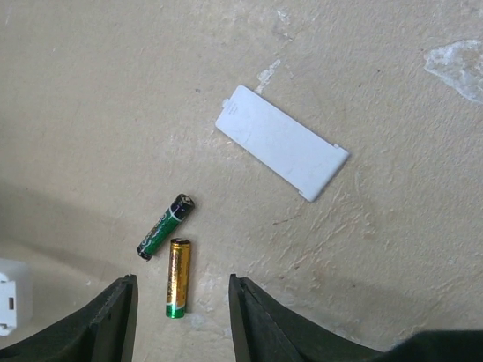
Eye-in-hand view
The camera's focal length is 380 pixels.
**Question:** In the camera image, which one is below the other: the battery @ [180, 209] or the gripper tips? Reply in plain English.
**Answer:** The gripper tips appear below the battery @ [180, 209] in the camera image.

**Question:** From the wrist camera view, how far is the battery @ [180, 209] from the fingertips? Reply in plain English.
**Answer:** approx 57 mm

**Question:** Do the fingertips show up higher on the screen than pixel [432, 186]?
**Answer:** no

